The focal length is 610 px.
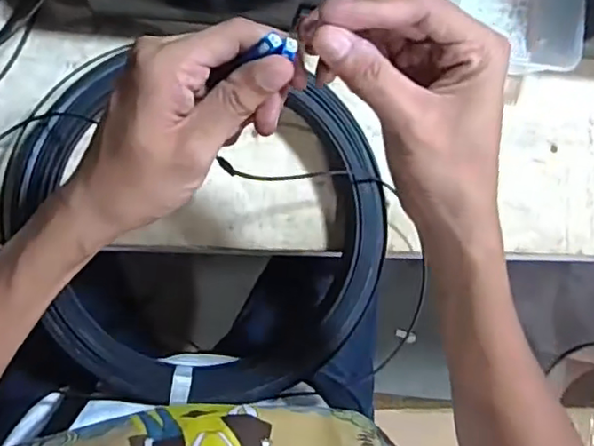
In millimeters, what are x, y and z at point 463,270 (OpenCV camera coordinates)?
(91, 26, 337)

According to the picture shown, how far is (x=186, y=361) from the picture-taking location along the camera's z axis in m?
0.56

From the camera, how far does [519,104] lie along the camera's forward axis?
2.040ft

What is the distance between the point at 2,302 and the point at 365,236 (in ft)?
1.00

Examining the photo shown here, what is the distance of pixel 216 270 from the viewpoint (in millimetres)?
1300

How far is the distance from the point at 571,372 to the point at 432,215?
133.2cm

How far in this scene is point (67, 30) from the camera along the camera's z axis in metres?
0.56

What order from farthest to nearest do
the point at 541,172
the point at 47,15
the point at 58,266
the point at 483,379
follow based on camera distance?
the point at 541,172, the point at 47,15, the point at 483,379, the point at 58,266

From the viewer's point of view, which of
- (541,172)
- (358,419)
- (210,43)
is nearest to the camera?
(210,43)

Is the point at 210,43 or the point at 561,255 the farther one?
the point at 561,255

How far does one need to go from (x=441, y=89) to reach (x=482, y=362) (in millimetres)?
169

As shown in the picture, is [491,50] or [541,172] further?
[541,172]

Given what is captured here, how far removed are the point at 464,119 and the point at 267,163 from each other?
30.1cm

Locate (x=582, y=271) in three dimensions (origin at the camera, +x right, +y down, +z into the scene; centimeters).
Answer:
(68.8, 11.7, 149.6)

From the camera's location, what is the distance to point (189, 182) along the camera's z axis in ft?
1.01

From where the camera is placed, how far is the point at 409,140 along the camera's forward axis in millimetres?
299

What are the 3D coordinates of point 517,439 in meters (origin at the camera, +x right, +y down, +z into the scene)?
(0.137, 0.135, 0.387)

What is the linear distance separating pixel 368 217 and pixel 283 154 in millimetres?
107

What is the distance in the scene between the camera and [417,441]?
0.73 meters

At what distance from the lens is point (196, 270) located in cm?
128.7

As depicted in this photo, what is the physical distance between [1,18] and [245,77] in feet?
1.16

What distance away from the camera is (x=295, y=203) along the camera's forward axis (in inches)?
22.60

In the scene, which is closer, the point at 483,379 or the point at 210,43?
the point at 210,43
